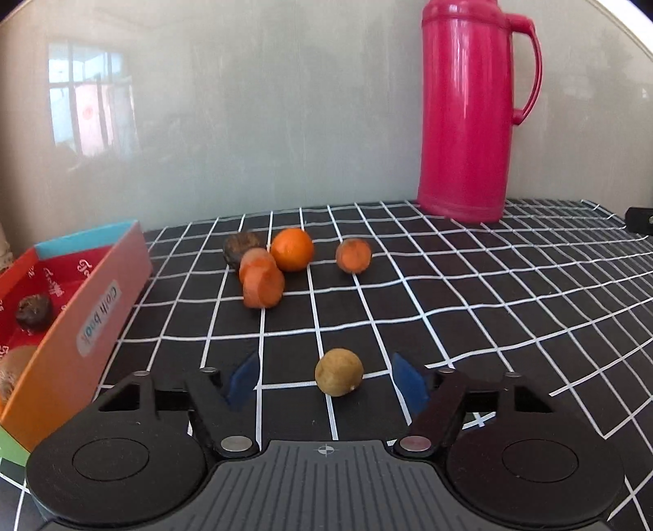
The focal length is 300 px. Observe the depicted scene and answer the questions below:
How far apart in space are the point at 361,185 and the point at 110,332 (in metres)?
0.390

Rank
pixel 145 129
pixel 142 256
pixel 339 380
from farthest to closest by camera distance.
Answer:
pixel 145 129, pixel 142 256, pixel 339 380

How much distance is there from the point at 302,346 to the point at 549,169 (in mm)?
605

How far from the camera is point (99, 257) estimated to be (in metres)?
0.264

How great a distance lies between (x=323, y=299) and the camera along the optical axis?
9.45 inches

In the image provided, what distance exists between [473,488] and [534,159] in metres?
0.620

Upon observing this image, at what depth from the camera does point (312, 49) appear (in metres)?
0.334

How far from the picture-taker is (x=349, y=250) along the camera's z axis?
25.6cm

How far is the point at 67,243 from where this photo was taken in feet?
0.811

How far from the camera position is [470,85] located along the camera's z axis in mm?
286

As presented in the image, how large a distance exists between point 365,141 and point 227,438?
0.439 meters

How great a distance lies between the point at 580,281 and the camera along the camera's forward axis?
24.2cm

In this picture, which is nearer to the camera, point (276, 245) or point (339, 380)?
point (339, 380)

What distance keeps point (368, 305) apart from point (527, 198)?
1.507 ft

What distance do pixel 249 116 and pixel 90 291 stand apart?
0.325 metres

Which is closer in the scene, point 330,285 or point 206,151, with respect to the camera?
point 330,285

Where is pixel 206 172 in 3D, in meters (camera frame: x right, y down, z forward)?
(-0.179, -0.162, 0.407)

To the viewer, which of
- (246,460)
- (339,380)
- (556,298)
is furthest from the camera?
(556,298)

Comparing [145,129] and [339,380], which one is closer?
[339,380]

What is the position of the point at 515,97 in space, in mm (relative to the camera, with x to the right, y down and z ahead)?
(335, -329, 389)

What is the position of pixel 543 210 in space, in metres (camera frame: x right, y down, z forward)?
(0.377, -0.124, 0.421)

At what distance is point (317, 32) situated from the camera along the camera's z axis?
32.0cm

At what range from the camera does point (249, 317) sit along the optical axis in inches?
8.78
